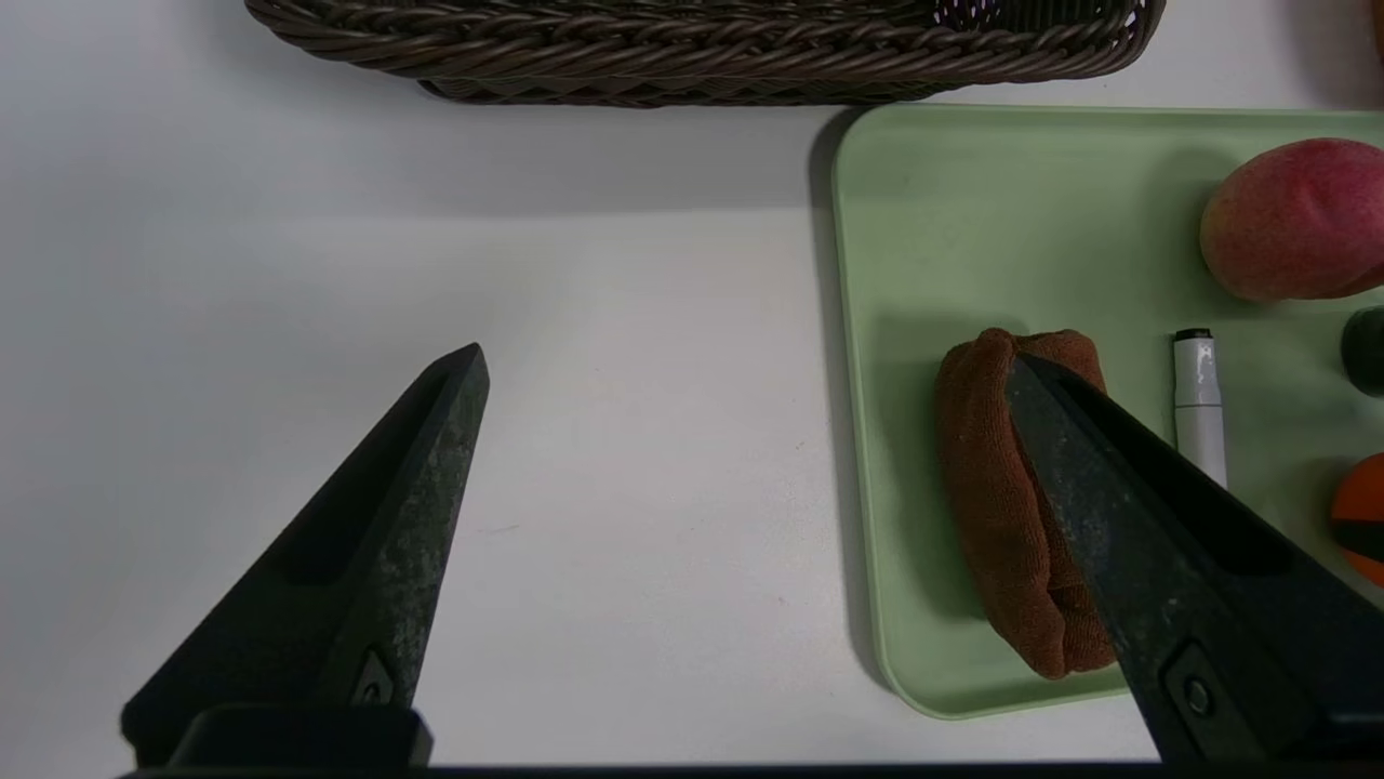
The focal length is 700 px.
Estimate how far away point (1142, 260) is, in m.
0.339
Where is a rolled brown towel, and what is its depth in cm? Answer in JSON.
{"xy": [1007, 499], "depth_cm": 25.6}
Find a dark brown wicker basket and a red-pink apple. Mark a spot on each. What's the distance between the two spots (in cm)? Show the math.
Dark brown wicker basket: pixel (702, 49), depth ≈ 20.6 cm
Red-pink apple: pixel (1292, 218), depth ≈ 29.2 cm
Offset in the image plane ≈ 25.3 cm
Depth offset = 29.2 − 20.6 = 8.6 cm
Total distance = √(offset in the image plane² + depth offset²) = √(25.3² + 8.6²) = 26.7 cm
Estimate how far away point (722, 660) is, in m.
0.286
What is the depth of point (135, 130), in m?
0.272
